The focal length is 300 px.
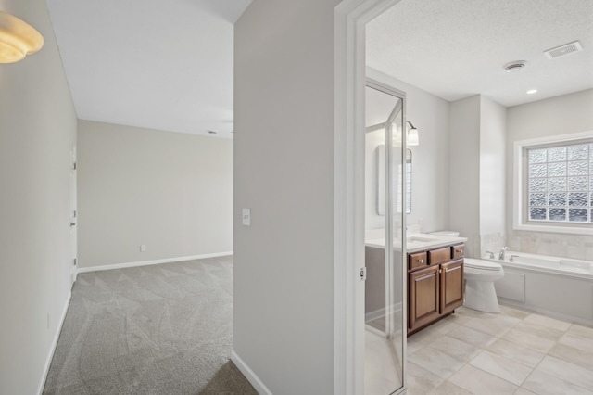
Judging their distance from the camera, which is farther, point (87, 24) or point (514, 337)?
point (514, 337)

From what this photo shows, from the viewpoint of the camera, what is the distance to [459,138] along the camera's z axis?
4.33m

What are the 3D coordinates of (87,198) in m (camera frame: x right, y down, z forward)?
(-3.58, 0.02, 5.21)

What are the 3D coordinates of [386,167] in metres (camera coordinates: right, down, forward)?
(0.61, -0.20, 2.04)

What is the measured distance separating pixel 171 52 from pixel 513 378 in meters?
3.90

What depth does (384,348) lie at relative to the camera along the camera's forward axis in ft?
6.66

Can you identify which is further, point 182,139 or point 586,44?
point 182,139

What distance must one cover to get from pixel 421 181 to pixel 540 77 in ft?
5.70

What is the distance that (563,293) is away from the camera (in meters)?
3.38

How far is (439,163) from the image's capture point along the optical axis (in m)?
4.27

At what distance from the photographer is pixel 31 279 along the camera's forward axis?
1820 millimetres

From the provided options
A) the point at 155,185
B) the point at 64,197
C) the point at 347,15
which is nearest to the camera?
the point at 347,15

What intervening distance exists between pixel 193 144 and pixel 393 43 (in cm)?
462

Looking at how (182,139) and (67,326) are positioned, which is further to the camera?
(182,139)

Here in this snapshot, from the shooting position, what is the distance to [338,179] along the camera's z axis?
141 centimetres

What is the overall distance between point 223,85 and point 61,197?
7.01 ft

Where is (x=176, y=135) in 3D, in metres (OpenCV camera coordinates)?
(-2.41, -1.24, 6.10)

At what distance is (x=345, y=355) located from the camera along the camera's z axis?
1.39 m

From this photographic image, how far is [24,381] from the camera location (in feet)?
5.29

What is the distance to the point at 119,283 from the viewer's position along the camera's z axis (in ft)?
15.0

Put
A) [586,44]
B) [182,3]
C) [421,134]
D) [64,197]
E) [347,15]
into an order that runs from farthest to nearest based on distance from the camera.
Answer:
[421,134] → [64,197] → [586,44] → [182,3] → [347,15]

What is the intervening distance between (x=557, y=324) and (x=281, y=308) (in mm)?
3231

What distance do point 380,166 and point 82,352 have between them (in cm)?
282
